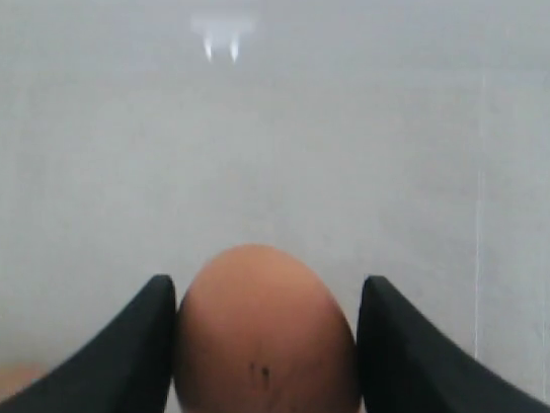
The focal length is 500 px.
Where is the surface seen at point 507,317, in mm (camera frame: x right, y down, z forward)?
(99, 47, 218)

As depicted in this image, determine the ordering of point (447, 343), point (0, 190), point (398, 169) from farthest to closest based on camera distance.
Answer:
1. point (0, 190)
2. point (398, 169)
3. point (447, 343)

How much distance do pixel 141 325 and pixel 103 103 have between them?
209 millimetres

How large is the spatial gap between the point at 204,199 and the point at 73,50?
12.1cm

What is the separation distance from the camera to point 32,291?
264 millimetres

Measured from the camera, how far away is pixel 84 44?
0.28 metres

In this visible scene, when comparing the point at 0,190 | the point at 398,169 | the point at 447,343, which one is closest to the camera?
the point at 447,343

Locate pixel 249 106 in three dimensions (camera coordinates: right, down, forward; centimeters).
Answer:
(-1.3, -5.2, 25.7)

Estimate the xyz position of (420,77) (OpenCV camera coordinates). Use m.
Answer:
(0.071, -0.063, 0.240)

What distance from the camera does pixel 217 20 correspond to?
26.6 centimetres

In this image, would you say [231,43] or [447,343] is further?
[231,43]

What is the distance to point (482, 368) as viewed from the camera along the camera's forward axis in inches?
3.20

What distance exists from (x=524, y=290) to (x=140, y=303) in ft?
0.58

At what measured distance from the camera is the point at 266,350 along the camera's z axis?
0.319 ft

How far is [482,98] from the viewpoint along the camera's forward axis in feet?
0.77

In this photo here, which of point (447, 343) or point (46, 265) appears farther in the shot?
point (46, 265)

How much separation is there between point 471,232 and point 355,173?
0.191ft

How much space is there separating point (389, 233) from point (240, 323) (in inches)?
5.76

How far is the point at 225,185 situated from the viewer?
25.3 centimetres

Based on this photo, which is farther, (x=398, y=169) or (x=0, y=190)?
(x=0, y=190)

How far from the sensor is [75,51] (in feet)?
0.93

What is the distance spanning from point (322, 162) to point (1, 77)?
196 mm

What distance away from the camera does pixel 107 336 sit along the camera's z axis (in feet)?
0.30
